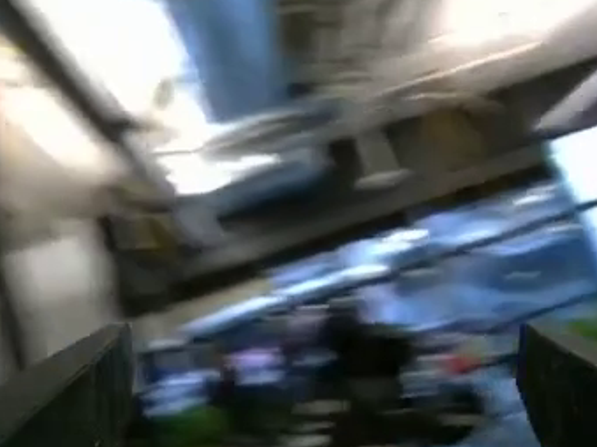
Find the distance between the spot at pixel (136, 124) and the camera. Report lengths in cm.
367.1 centimetres.
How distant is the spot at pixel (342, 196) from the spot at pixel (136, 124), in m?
Best guess: 1.741 metres.
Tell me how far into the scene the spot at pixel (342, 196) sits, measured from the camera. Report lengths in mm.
It's about 4640 millimetres away.
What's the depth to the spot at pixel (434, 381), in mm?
Its depth is about 525 millimetres.
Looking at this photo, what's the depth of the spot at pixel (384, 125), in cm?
The camera is 467.3 centimetres from the spot at pixel (384, 125).
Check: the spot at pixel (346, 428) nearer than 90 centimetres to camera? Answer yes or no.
yes
